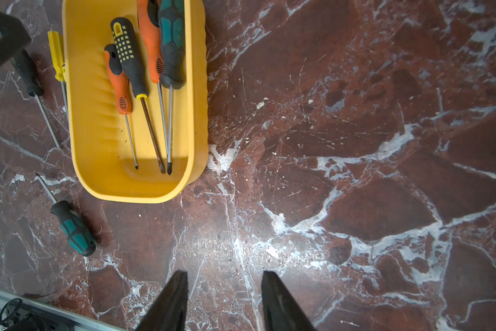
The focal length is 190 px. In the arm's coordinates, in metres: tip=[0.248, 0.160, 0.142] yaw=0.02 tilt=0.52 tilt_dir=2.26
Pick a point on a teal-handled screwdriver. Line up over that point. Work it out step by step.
Teal-handled screwdriver: at (76, 231)
Going straight down, the gripper lands at: (263, 208)
Error right in the image ≈ -0.285 m
Error up in the image ≈ -0.054 m
Image right, in the arm's axes = (cos(yaw), sin(yaw)) = (cos(0.02), sin(0.02)) = (1.000, 0.020)
Image up, in the arm's axes = (-sin(yaw), cos(yaw)) = (-0.020, 1.000)
Move = error right * image right + error up * image up = -0.285 * (1.000, 0.020) + (-0.054) * (-0.020, 1.000) = (-0.284, -0.060) m
Goal = tip + move = (0.248, 0.160) + (-0.284, -0.060) = (-0.036, 0.100) m
Distance to move = sqrt((-0.284)^2 + (-0.060)^2) = 0.290 m
Already lined up (within 0.02 m)? 0.290 >= 0.02, so no
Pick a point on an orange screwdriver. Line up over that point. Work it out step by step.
Orange screwdriver: at (116, 74)
Going straight down, the gripper lands at: (263, 208)
Error right in the image ≈ -0.191 m
Error up in the image ≈ 0.157 m
Image right, in the arm's axes = (cos(yaw), sin(yaw)) = (cos(0.02), sin(0.02)) = (1.000, 0.020)
Image up, in the arm's axes = (-sin(yaw), cos(yaw)) = (-0.020, 1.000)
Move = error right * image right + error up * image up = -0.191 * (1.000, 0.020) + 0.157 * (-0.020, 1.000) = (-0.194, 0.153) m
Goal = tip + move = (0.248, 0.160) + (-0.194, 0.153) = (0.054, 0.313) m
Distance to move = sqrt((-0.194)^2 + 0.153^2) = 0.247 m
Already lined up (within 0.02 m)? 0.247 >= 0.02, so no
